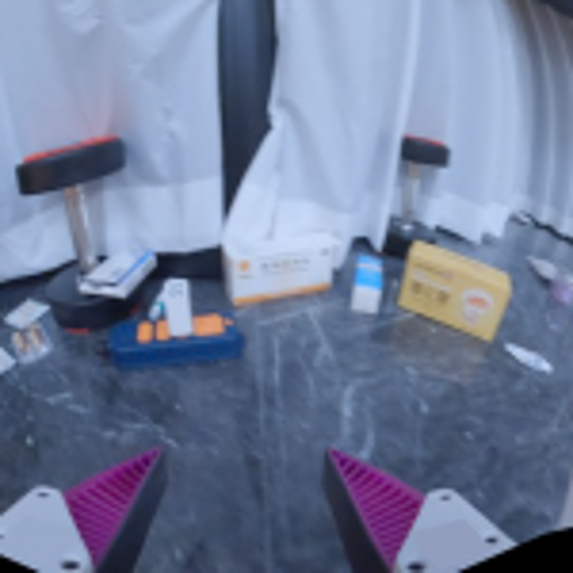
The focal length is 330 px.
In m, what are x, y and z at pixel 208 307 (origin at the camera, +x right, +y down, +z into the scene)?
(-0.119, 0.031, 0.503)

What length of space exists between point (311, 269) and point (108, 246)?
1.115ft

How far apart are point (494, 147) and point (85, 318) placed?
3.270 ft

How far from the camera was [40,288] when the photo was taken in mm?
528

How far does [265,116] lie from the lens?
46.7cm

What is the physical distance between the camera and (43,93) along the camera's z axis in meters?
0.324

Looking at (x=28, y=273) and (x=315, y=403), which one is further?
(x=28, y=273)

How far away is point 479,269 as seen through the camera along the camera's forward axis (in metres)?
0.460

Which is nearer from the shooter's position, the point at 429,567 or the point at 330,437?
the point at 429,567

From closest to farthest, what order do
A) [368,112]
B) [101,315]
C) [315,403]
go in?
1. [315,403]
2. [101,315]
3. [368,112]

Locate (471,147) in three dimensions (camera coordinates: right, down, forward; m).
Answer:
(0.502, -0.385, 0.731)

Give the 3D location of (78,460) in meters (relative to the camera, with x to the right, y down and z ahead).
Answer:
(-0.202, 0.166, 0.247)

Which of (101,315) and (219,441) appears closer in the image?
(219,441)

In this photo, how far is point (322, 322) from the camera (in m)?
0.483

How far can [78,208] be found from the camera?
404mm

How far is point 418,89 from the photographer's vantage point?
2.036 feet

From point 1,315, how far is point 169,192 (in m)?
0.389

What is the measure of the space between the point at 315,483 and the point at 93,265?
434 millimetres

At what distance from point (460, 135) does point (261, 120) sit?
1.932ft

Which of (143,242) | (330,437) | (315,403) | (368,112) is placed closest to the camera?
(330,437)

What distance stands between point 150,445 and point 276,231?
38.1 cm

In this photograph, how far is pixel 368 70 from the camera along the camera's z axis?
421mm

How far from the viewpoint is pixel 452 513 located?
0.079 meters
